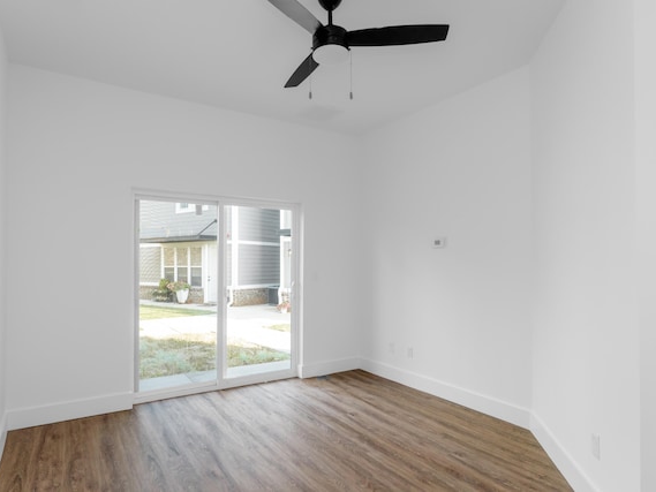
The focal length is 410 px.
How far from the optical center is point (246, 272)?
15.2 feet

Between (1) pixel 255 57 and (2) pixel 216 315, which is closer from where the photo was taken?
(1) pixel 255 57

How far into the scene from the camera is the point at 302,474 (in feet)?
8.71

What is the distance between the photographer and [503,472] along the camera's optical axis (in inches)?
106

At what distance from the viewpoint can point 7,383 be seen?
325 cm

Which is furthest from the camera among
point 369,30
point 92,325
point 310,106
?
point 310,106

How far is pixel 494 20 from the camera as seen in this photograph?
111 inches

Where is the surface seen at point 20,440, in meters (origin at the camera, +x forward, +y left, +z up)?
(3.07, 2.35, -1.49)

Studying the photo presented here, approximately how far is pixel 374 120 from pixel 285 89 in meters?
1.30

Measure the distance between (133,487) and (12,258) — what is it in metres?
2.14

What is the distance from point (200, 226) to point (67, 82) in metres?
1.74

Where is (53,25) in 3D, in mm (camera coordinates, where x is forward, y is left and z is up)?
(2823, 1928, 1546)

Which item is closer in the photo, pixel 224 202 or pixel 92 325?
pixel 92 325

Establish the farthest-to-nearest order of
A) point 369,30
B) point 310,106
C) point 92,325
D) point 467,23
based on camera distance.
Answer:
point 310,106 → point 92,325 → point 467,23 → point 369,30

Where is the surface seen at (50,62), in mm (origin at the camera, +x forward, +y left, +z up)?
(3334, 2306, 1520)

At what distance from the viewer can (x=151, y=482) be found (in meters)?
2.54

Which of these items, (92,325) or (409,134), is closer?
(92,325)

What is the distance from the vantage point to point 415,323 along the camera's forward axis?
4489 millimetres

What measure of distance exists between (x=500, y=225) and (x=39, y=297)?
4034mm

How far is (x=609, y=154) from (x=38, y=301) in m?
4.22

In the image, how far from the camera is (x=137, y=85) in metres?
3.79

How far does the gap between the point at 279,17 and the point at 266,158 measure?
79.2 inches

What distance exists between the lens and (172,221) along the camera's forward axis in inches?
165
